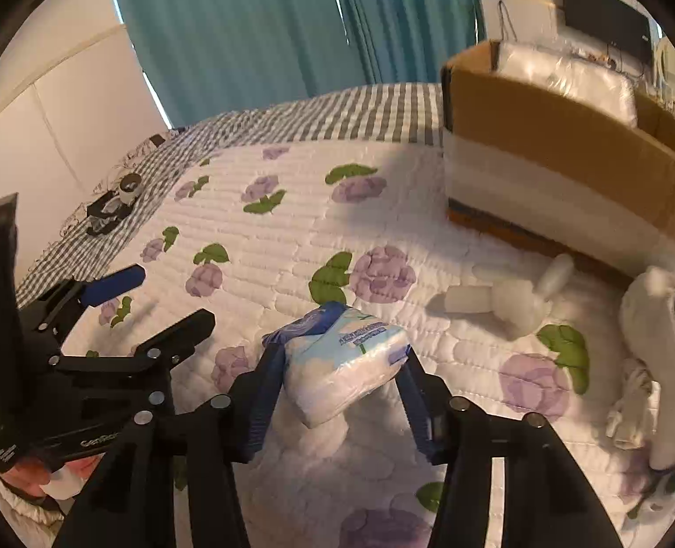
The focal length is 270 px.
Please tell me whether the white plush rabbit located at (517, 302) or the blue-and-white tissue pack located at (345, 363) is farther from the camera.
(1) the blue-and-white tissue pack (2) the white plush rabbit
(2)
From this vantage point, how far off is the floral quilt located at (274, 249)?
(1) 18.2 in (2) 8.8 in
(2)
Tell me the distance from the camera to the spot at pixel (334, 441).
(1) 4.6 in (2) 2.4 in
(1)
What distance is the spot at pixel (411, 213) from the camera at?
(1) 3.7 in (2) 7.8 in (3) 0.8 in (4) 1.8 in
(2)
Does the spot at pixel (127, 237) or the spot at pixel (416, 493) sit farther from the camera?
(1) the spot at pixel (127, 237) (2) the spot at pixel (416, 493)
(1)
Tell me how far into the scene the spot at pixel (371, 378) sits, measured from the camera.
(1) 7.0 in (2) 3.8 in
(2)
how far away is the spot at pixel (307, 193) from the floral quilt located at (274, 249)
(1) 9.2 in (2) 2.7 in (3) 5.0 in (4) 1.5 in
(2)
From where this photo was taken, how far away is the spot at pixel (307, 193)?
(1) 10.0 in (2) 16.2 in (3) 6.2 in
(1)
